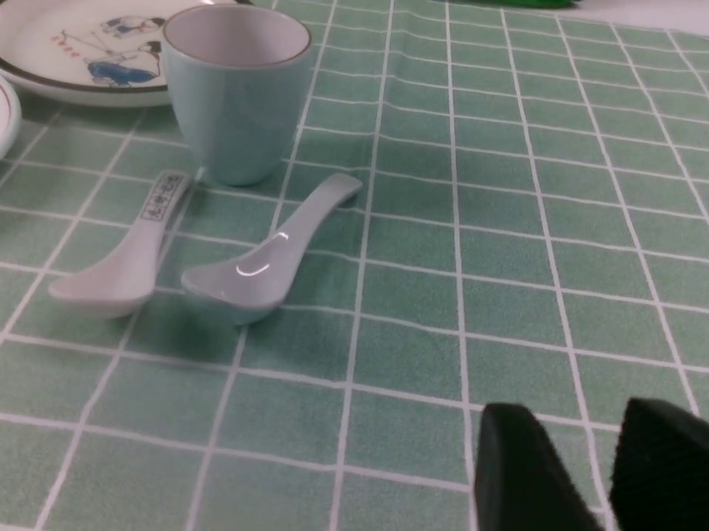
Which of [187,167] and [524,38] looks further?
[524,38]

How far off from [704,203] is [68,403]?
1.202 feet

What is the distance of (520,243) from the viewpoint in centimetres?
36.3

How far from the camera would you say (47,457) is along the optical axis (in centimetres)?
23.9

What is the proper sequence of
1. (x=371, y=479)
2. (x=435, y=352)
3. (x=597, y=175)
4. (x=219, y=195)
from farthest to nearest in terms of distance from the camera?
(x=597, y=175), (x=219, y=195), (x=435, y=352), (x=371, y=479)

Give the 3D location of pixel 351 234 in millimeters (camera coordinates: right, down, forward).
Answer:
(-1, -17, 353)

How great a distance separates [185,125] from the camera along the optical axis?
0.344m

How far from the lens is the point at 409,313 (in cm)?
31.5

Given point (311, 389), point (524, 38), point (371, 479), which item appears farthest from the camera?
point (524, 38)

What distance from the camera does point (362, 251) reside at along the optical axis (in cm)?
34.4

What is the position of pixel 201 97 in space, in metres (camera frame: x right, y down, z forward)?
(-0.073, -0.081, 0.322)

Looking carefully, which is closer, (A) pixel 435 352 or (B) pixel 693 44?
(A) pixel 435 352

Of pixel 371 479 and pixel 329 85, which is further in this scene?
pixel 329 85

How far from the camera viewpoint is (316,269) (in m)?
0.329

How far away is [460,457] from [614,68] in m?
0.390

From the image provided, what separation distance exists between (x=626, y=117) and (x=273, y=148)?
0.266 m

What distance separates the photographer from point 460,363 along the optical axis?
11.66 inches

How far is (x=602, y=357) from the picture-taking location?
0.310m

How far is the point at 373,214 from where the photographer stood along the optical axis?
0.367m

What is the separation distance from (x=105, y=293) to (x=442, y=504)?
0.159 meters

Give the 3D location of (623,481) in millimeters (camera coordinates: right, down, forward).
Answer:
(44, 35, 111)

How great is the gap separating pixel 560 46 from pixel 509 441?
52.5cm

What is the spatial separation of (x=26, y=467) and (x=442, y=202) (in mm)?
247
